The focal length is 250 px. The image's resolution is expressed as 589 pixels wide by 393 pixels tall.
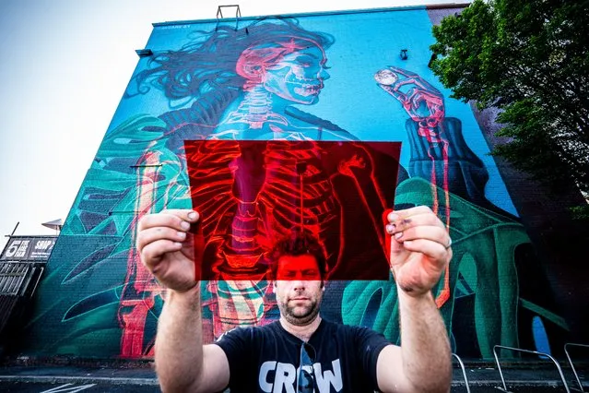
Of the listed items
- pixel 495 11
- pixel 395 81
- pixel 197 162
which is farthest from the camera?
pixel 395 81

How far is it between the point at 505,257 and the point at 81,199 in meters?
12.1

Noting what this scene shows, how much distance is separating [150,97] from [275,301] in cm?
833

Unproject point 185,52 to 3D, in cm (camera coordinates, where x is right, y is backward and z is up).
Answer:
(-440, -1017, 583)

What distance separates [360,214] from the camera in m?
1.57

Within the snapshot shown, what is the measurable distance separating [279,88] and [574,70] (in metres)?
7.43

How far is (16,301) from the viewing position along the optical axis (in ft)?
20.8

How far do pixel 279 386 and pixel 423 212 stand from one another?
4.65 feet

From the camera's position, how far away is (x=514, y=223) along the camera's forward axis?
6840 mm

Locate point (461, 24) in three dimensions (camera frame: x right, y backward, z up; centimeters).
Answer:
(418, -630, 430)

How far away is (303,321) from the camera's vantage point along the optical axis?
6.12ft

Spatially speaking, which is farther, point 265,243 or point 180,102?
point 180,102

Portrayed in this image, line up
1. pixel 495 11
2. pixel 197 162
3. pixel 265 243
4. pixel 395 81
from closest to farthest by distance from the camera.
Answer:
pixel 197 162 < pixel 265 243 < pixel 495 11 < pixel 395 81

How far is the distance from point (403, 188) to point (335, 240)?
21.6 ft

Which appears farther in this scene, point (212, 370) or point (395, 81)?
point (395, 81)

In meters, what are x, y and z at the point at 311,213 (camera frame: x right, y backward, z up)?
(0.12, -1.89, -0.13)

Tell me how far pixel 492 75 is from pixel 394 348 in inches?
269

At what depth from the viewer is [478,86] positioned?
21.1 ft

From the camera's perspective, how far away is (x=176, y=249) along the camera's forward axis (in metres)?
1.13

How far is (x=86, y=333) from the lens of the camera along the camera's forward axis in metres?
6.29

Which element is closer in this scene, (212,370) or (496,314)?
(212,370)

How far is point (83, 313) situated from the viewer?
6457mm

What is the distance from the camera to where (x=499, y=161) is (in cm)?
749
